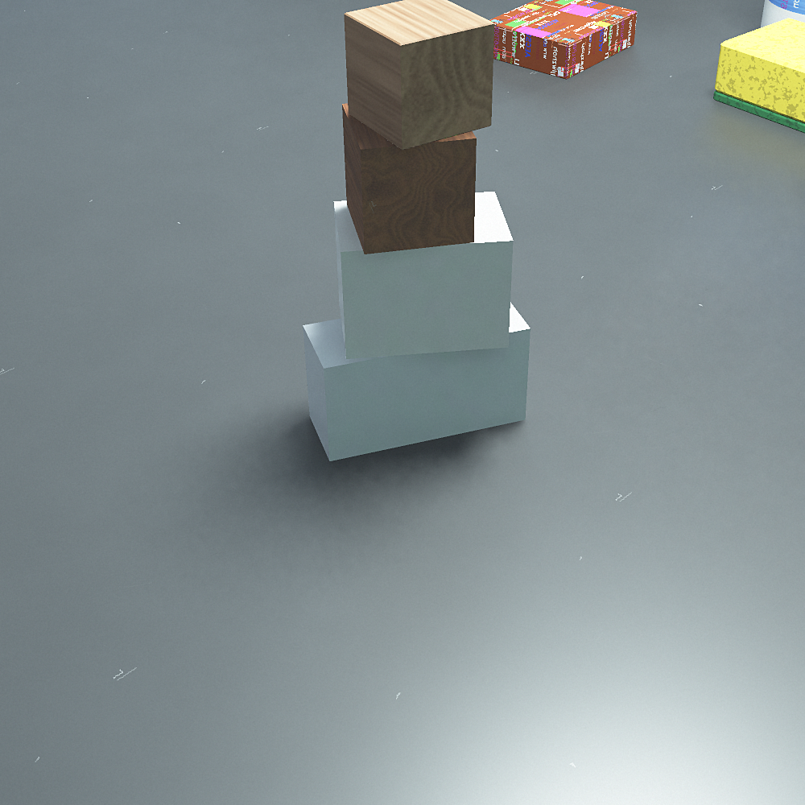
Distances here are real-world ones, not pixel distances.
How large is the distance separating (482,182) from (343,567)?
0.338 meters

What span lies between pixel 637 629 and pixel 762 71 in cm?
48.2

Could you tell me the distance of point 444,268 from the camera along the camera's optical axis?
1.558 ft

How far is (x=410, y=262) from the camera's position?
472 mm

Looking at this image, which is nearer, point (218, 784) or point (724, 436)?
point (218, 784)

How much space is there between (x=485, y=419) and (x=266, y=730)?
0.183 meters

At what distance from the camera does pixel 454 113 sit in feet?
1.446

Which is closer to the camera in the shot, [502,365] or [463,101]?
[463,101]

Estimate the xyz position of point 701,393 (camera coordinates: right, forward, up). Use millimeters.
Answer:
(136, 554, 4)

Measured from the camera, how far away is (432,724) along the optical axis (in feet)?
1.328

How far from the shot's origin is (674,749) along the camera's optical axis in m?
0.395

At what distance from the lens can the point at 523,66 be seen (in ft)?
2.888

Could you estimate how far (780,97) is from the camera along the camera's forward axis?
784mm

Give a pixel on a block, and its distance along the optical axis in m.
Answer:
[426, 290], 0.480 m

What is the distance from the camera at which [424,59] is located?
0.422 meters

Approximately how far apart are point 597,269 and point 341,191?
169 millimetres

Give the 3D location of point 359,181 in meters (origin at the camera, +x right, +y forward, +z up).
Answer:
(-0.016, 0.452, 0.082)

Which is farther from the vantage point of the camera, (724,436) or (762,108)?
(762,108)
